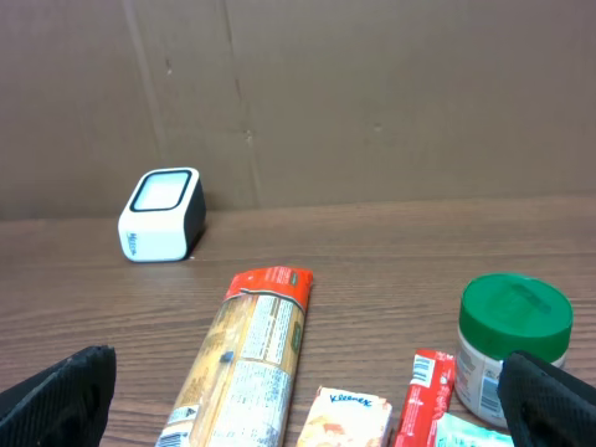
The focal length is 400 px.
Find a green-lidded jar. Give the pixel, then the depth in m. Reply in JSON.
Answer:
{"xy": [515, 335], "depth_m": 0.231}

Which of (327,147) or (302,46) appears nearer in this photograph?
(302,46)

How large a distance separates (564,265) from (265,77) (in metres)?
0.44

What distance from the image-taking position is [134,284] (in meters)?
0.49

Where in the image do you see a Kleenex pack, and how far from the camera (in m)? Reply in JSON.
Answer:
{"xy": [343, 420], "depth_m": 0.255}

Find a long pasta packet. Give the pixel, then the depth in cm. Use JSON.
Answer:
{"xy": [251, 360], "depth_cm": 30.3}

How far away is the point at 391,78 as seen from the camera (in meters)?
0.55

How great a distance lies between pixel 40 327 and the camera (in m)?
0.43

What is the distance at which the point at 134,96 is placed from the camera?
610mm

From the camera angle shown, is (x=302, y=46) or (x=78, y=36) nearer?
(x=302, y=46)

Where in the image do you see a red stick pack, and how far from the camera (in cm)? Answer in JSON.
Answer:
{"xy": [425, 397], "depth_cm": 28.5}

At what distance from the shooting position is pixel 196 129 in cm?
61.9

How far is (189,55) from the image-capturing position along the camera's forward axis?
1.874 feet

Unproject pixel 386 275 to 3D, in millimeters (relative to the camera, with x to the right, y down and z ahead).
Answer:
(99, 57, 445)

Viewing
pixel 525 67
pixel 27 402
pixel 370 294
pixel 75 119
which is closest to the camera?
pixel 27 402

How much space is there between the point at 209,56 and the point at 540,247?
0.50 metres

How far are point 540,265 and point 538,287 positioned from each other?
18.9cm

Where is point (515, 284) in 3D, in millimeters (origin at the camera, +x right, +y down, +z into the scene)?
(149, 42, 269)

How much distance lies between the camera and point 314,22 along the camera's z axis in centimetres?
53.0

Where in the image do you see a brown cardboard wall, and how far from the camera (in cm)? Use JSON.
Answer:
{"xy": [414, 86], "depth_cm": 54.6}

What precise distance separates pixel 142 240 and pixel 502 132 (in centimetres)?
51.0

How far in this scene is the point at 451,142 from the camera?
572mm
